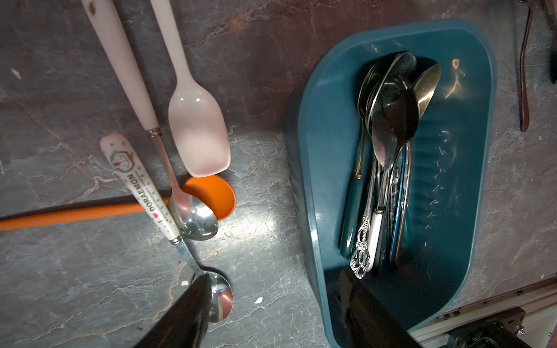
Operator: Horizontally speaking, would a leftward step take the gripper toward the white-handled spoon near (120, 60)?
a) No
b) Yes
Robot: b)
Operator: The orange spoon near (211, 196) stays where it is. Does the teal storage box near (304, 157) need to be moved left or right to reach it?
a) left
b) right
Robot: a)
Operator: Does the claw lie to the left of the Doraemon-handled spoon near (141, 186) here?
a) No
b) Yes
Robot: a)
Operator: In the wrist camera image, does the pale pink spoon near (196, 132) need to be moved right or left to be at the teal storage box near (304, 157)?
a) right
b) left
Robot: a)
